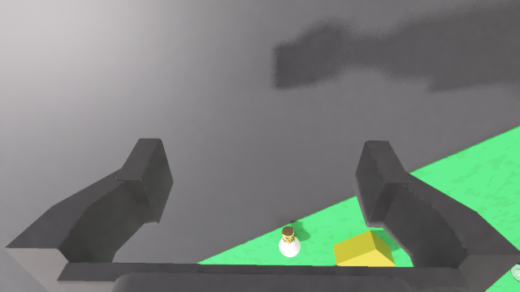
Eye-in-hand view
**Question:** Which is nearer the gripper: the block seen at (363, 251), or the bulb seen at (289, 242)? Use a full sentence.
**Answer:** Weighing the block seen at (363, 251) against the bulb seen at (289, 242), the one closer to the hand is the bulb.

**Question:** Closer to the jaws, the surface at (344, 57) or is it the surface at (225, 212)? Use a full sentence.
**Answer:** The fingertips lie closer to one of the surface at (344, 57) and the surface at (225, 212): the surface at (344, 57).

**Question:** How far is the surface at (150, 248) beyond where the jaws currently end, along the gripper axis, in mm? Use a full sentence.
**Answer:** The approach depth from the fingertips to the surface at (150, 248) is about 76 mm.

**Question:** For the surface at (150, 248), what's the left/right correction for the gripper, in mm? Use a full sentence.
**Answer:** Compared with the fingertips, the surface at (150, 248) sits off to the side by 124 mm left.

